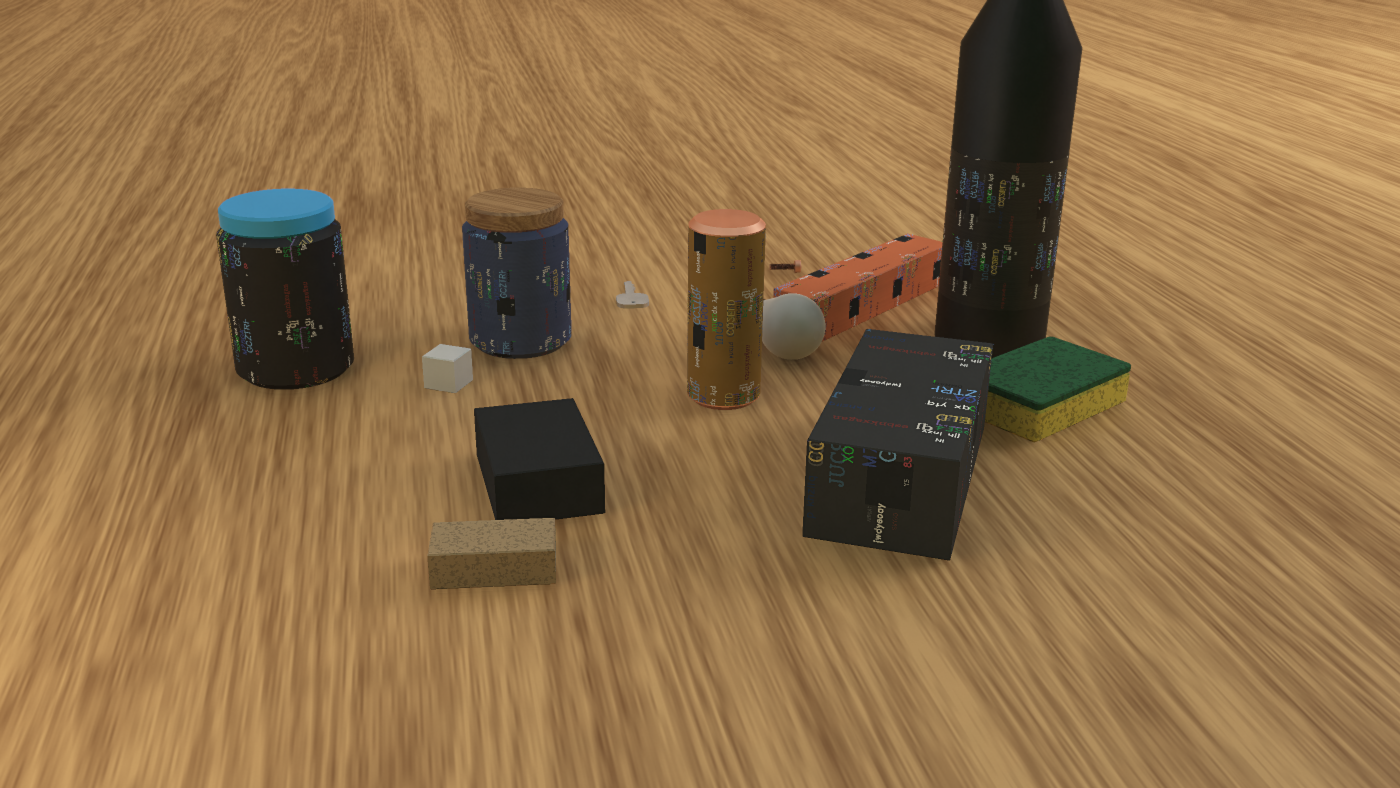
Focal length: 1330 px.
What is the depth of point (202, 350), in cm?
103.5
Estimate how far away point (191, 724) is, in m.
0.621
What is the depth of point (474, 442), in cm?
89.4
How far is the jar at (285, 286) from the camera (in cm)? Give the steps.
Physical size ≈ 14.5 cm
Opposite edges: (273, 189), (298, 388)
Size in pixels = √((298 − 273)² + (388 − 189)²) = 201 px
Depth = focal length × physical size / size in pixels = 1330 × 14.5 / 201 = 95.9 cm
